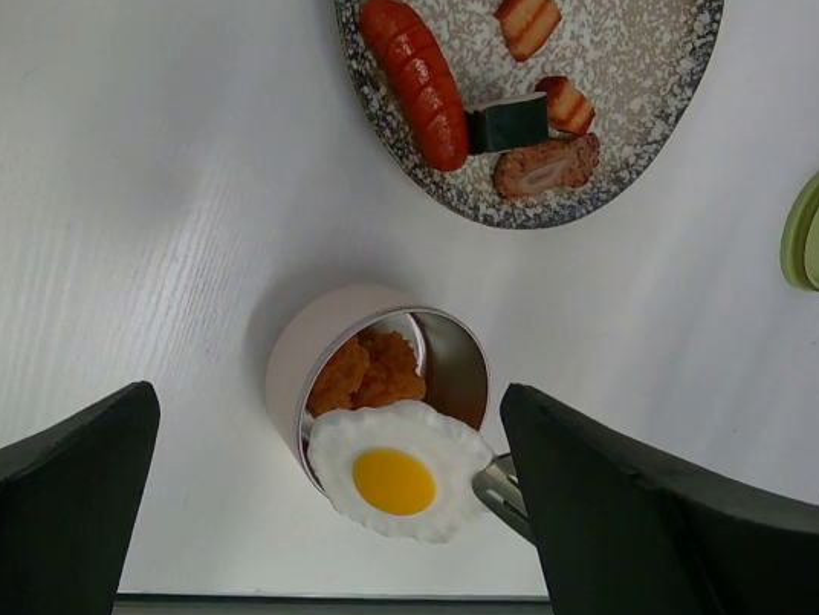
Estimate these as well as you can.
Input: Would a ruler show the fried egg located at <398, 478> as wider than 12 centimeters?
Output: no
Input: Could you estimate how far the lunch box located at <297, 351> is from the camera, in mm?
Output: around 308 millimeters
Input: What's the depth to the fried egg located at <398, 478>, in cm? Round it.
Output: around 27 centimeters
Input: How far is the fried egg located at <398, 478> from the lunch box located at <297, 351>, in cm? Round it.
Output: around 8 centimeters
